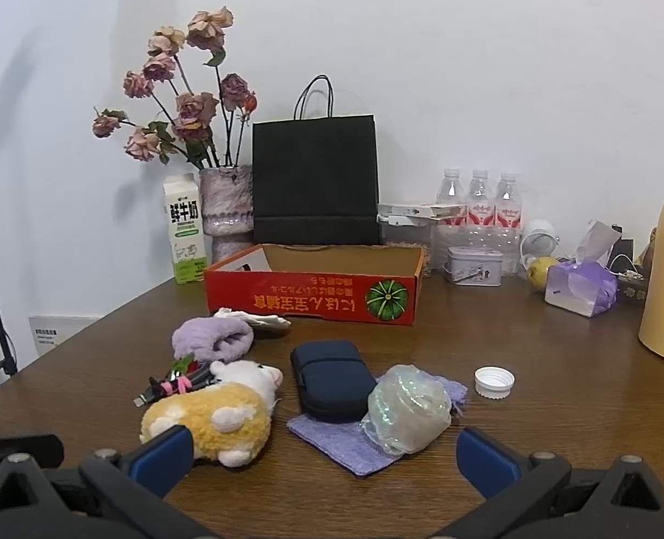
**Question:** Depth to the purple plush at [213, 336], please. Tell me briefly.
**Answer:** It's roughly 42.4 centimeters from the lens.

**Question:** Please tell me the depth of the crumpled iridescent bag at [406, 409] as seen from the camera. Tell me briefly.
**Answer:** It's roughly 27.2 centimeters from the lens.

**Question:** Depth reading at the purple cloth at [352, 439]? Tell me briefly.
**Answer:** Estimated at 29.9 centimeters.

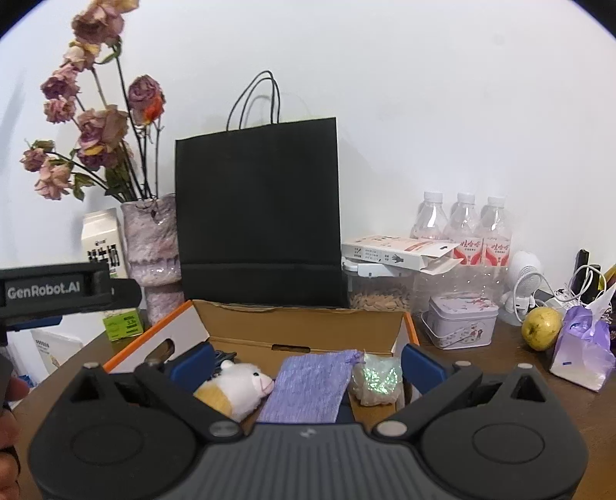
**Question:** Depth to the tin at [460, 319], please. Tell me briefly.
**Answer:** It's roughly 37.0 centimeters from the lens.

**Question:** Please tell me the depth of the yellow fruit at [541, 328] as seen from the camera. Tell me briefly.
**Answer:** It's roughly 31.8 centimeters from the lens.

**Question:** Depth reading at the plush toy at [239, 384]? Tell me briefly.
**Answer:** Estimated at 27.1 centimeters.

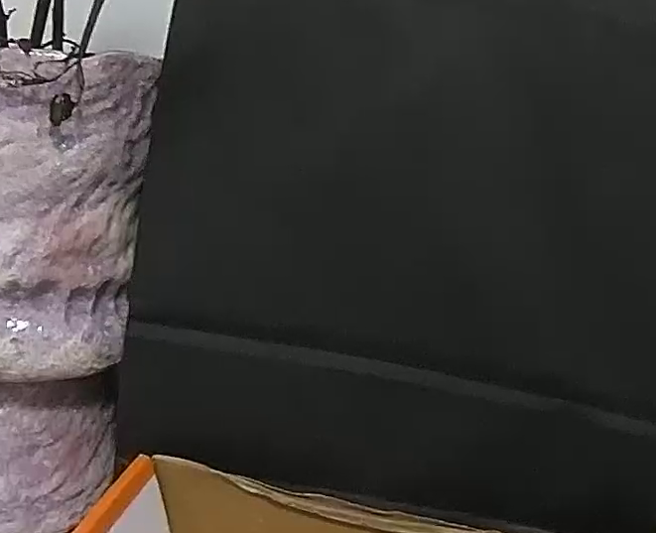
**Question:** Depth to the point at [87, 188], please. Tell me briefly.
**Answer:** It's roughly 30.3 centimeters from the lens.

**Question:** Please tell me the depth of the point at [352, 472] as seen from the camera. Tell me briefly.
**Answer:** It's roughly 31.1 centimeters from the lens.

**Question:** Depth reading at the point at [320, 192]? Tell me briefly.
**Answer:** Estimated at 29.4 centimeters.

